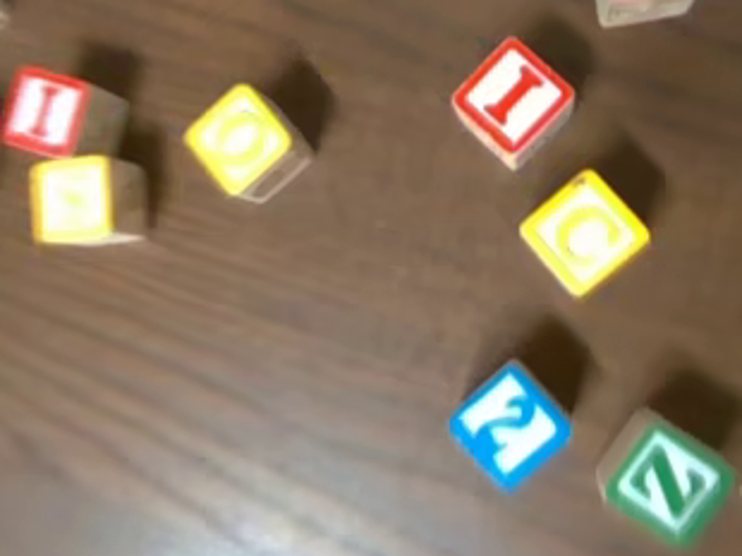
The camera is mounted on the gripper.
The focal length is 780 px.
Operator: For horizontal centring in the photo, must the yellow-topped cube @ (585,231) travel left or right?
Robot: left
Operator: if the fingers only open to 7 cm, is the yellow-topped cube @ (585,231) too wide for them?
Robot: no
